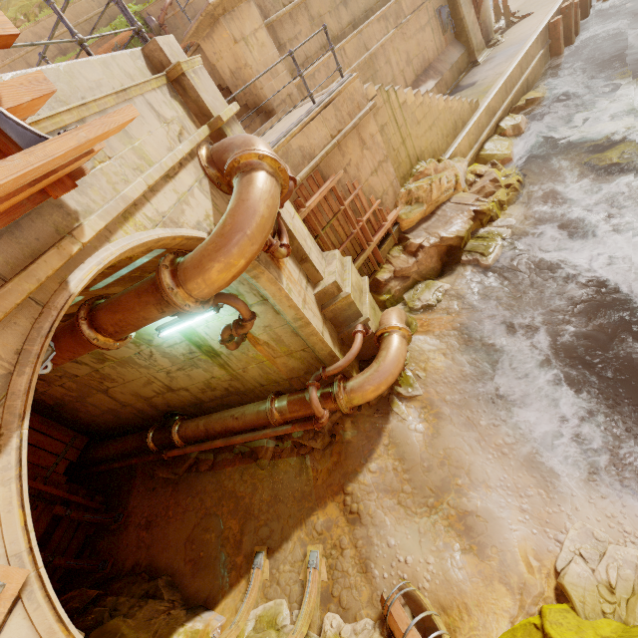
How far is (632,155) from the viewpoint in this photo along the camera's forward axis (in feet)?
27.0

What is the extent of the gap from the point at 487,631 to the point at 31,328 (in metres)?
5.40

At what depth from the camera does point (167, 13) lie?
43.0 ft

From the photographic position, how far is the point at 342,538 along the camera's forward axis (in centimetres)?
527

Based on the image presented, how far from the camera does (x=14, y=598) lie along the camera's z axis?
152 centimetres

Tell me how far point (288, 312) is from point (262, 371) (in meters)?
1.90

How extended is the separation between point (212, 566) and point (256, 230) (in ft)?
21.0

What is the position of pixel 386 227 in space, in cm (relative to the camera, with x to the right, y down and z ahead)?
(170, -230, 805)

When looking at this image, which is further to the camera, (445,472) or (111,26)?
(111,26)

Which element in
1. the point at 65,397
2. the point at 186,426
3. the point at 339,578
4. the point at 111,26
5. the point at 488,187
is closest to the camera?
the point at 339,578

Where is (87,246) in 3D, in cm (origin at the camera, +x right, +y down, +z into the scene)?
(-172, -54, 237)

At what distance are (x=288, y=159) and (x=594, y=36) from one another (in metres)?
20.1

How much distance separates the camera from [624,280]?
653 cm

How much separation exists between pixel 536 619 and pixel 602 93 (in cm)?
1683

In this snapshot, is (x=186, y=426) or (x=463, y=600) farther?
(x=186, y=426)

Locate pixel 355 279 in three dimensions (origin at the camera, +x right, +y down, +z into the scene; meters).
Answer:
(0.75, -0.81, 6.57)

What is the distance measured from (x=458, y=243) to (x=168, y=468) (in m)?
9.22

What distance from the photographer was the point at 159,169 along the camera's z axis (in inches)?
124

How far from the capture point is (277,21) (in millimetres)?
8617

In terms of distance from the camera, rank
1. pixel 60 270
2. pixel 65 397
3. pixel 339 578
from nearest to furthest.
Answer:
pixel 60 270 < pixel 339 578 < pixel 65 397

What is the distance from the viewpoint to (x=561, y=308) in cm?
657

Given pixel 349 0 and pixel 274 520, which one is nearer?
pixel 274 520

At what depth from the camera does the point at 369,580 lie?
468 centimetres
